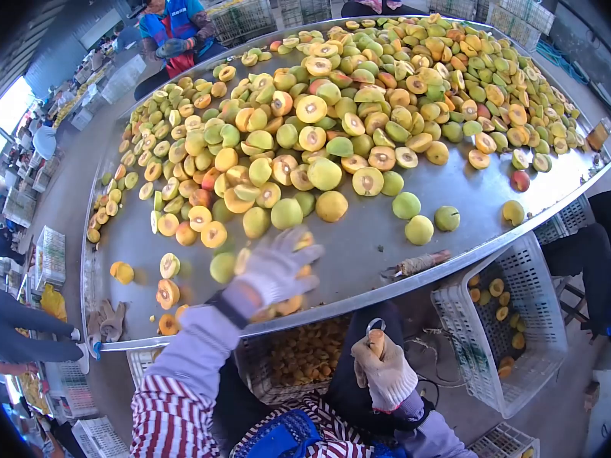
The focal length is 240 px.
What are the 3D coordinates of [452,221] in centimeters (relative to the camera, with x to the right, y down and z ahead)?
(29.3, -1.6, 40.4)

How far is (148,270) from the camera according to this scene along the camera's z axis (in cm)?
54.7

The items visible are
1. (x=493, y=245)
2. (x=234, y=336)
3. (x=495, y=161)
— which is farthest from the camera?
(x=495, y=161)

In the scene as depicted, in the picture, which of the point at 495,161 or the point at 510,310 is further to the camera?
the point at 510,310

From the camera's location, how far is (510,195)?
41.8 centimetres

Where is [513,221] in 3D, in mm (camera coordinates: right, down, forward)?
(498, -21, 395)

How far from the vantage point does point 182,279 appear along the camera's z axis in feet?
1.708

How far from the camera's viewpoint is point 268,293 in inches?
13.46

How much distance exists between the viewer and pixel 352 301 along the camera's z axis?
0.368 metres

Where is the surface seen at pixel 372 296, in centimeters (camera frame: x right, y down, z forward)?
(11.1, 11.2, 36.6)

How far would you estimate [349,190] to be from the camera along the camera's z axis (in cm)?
49.7

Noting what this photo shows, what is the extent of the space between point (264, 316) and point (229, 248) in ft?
0.601

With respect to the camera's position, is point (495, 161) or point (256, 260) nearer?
point (256, 260)

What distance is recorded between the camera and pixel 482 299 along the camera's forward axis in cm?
66.1

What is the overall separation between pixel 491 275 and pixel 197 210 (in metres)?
1.023

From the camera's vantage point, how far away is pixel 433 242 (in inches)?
16.60

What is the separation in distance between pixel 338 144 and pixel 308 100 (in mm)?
130

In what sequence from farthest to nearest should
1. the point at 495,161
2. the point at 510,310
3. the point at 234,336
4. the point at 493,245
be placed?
the point at 510,310 > the point at 495,161 > the point at 493,245 > the point at 234,336

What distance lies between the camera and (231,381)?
507mm

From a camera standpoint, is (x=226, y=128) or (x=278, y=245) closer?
(x=278, y=245)

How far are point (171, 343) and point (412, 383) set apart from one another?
0.340 metres

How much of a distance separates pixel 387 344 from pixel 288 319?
0.174 m

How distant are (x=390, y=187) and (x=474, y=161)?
240 mm
